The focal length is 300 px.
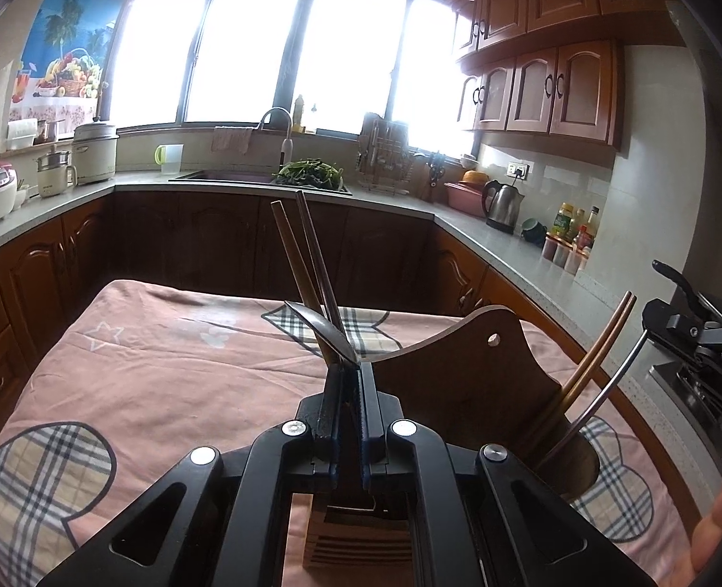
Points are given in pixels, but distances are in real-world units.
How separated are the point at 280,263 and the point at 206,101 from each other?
50.49 inches

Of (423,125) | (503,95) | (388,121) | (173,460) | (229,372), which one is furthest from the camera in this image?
(423,125)

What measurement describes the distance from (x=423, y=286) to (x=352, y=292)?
31.5 cm

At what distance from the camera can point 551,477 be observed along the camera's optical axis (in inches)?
4.81

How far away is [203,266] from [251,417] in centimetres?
110.6

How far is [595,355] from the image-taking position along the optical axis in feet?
0.44

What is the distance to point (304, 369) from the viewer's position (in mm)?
321

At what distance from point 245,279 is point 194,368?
3.305 ft

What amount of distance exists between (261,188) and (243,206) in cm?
10.1

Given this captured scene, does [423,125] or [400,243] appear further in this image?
[423,125]

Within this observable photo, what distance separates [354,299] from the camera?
1.34 meters

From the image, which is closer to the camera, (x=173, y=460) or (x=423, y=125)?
(x=173, y=460)

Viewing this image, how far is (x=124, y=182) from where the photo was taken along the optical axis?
937mm

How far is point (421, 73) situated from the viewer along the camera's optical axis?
1534 millimetres

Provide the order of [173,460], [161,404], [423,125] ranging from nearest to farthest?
1. [173,460]
2. [161,404]
3. [423,125]

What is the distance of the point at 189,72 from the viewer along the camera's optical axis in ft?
4.12

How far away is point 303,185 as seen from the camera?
1.17 m

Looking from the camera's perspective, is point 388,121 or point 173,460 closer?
point 173,460

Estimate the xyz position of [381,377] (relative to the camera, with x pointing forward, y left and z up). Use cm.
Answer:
(13.1, -0.9, -3.8)

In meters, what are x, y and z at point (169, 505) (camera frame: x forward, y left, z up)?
(0.044, 0.043, -0.049)

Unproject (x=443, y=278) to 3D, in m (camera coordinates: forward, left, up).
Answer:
(1.074, -0.308, 0.055)

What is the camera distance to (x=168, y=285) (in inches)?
45.58

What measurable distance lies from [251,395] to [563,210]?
4.352 feet
